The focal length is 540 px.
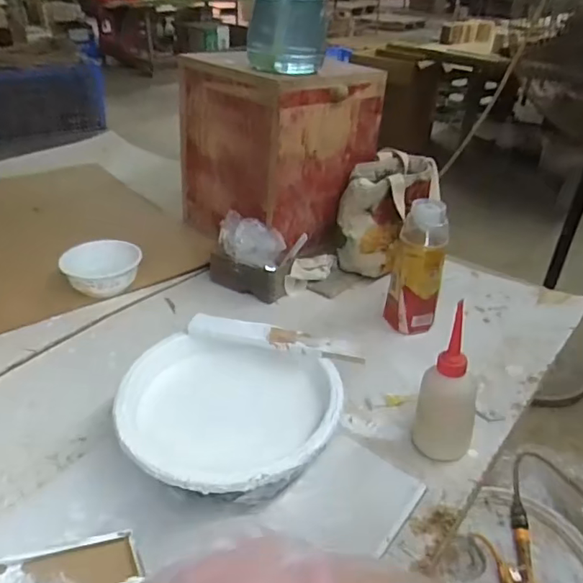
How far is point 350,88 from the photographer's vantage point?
0.851m

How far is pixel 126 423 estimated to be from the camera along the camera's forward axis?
499mm

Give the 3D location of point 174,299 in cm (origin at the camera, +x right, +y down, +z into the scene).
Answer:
(-17.7, 1.3, 81.1)

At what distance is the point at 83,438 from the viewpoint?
0.583m

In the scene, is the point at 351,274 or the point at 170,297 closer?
the point at 170,297

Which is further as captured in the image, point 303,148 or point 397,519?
point 303,148

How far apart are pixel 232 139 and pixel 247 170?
56 mm

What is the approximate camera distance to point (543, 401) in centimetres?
165.1

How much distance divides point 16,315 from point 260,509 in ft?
1.548

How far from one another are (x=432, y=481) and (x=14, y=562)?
0.392m

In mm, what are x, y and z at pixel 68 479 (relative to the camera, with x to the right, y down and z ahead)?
(-226, 190, 542)

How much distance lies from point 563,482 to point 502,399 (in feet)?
2.346

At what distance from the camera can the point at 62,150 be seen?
1.384 m

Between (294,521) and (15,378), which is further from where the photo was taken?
(15,378)

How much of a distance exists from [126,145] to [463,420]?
3.907 feet

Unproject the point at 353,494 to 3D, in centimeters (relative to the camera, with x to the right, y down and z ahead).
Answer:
(6.1, 20.0, 52.9)

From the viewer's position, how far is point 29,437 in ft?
1.924

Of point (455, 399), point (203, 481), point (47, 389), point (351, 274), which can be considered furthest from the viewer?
point (351, 274)

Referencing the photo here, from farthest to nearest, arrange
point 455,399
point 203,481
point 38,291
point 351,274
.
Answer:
1. point 351,274
2. point 38,291
3. point 455,399
4. point 203,481

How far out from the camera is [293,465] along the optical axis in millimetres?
462

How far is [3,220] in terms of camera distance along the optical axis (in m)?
1.011

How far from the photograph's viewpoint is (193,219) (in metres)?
1.005

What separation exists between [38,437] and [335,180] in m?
0.593
